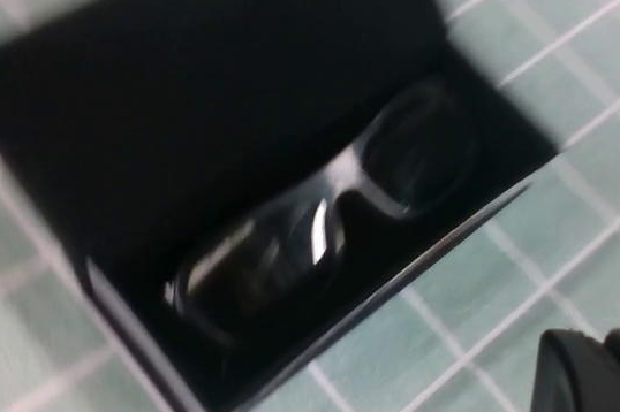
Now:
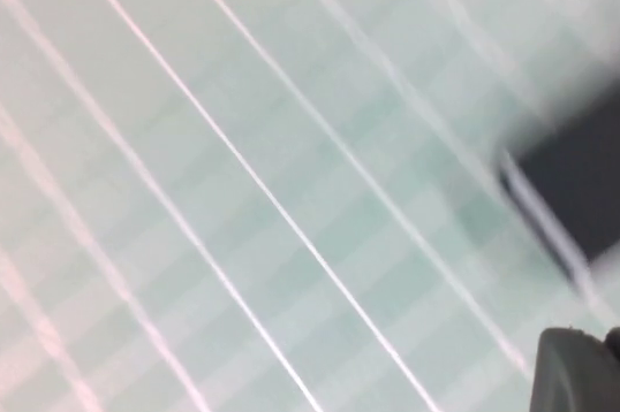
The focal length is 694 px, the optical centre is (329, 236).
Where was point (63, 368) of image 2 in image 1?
out of view
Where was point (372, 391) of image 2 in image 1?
out of view
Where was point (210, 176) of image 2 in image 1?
out of view
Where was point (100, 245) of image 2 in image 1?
out of view
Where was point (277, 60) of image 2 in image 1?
out of view
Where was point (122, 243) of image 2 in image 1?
out of view
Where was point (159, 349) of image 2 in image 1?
out of view
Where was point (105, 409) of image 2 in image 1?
out of view
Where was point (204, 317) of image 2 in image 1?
out of view
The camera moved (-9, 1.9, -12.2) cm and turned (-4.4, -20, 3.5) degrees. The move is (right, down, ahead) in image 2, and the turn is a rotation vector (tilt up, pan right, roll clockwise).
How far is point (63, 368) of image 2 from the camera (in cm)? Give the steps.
Same point in image 1: out of view, so can't triangulate
Depth ≈ 39.4 cm
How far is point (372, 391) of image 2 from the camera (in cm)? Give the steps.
Same point in image 1: out of view, so can't triangulate
Depth ≈ 36.5 cm
